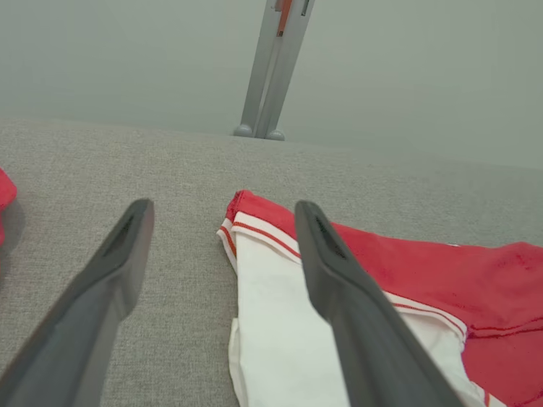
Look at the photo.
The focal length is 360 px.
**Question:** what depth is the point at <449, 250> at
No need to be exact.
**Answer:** 31 cm

